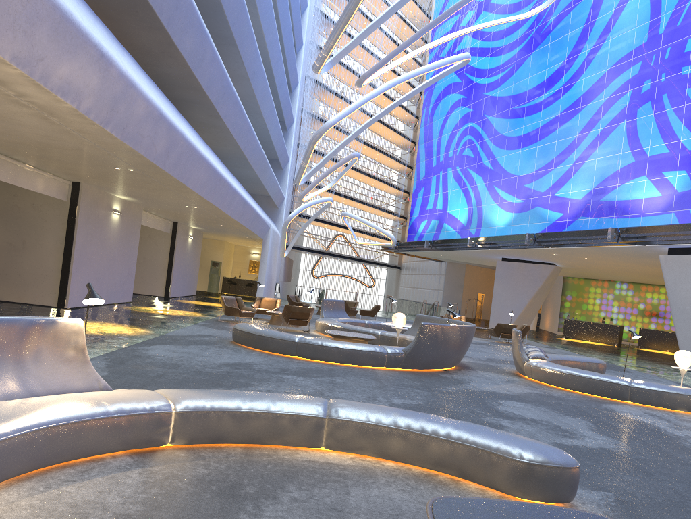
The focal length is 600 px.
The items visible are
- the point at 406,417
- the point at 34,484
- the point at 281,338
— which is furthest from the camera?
the point at 281,338

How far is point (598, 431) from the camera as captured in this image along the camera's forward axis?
26.1 feet

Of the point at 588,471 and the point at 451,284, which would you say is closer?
the point at 588,471

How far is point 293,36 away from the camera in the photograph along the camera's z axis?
38.4 meters

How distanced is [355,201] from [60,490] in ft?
162

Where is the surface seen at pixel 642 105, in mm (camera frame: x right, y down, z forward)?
(11564, -6809, 23320)

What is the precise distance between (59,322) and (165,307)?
54.8ft

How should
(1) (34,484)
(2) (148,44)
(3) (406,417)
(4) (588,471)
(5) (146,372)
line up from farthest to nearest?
(2) (148,44), (5) (146,372), (4) (588,471), (3) (406,417), (1) (34,484)

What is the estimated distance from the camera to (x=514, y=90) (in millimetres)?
31785

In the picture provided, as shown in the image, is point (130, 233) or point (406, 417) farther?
point (130, 233)

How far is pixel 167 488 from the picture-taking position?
4145 mm

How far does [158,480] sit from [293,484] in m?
0.98

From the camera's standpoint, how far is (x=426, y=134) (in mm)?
41370

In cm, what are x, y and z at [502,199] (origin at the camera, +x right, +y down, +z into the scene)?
(832, -429, 3171)

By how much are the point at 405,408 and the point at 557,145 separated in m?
23.3

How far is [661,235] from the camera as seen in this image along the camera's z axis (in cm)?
2081

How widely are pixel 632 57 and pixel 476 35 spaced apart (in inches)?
553

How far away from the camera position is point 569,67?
91.0 ft

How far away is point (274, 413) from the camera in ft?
17.5

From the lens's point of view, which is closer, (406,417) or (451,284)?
(406,417)

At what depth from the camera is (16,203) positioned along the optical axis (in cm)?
1614

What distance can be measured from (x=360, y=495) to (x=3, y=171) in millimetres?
11966

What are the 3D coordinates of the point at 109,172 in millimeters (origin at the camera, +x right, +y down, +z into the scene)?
(-5414, -2460, 13729)
